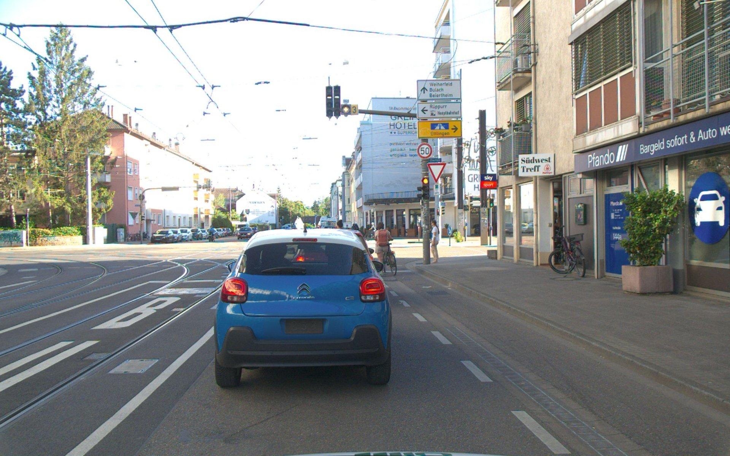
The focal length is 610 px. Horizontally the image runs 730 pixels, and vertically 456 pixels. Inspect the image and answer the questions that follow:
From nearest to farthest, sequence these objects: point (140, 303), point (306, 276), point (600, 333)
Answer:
point (306, 276) → point (600, 333) → point (140, 303)

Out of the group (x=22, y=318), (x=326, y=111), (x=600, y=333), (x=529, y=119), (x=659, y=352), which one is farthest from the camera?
(x=326, y=111)

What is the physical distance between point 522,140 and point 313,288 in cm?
1494

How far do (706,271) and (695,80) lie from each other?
341 centimetres

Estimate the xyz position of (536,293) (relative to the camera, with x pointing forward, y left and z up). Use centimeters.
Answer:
(1239, -334, -133)

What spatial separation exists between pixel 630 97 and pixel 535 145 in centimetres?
687

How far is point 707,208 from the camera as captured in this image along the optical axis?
1088cm

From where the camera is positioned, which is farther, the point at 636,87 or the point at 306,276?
the point at 636,87

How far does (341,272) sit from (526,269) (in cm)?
1322

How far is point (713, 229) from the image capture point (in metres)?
10.7

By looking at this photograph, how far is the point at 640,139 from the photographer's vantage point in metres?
12.0

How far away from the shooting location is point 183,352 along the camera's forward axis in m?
7.56

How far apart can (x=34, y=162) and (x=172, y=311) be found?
5264 cm

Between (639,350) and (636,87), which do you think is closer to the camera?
(639,350)

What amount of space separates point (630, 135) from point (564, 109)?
5.02 m

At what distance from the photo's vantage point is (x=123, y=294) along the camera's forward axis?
13.9 m

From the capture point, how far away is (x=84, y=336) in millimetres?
8592

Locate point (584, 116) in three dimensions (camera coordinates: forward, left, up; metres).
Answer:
(14.31, -4.97, 2.40)

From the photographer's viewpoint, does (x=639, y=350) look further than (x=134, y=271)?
No

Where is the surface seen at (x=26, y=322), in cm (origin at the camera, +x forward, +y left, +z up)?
(1001, 563, -153)

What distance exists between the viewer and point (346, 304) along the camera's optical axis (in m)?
5.61

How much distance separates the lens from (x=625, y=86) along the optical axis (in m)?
12.4

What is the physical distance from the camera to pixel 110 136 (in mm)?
58337
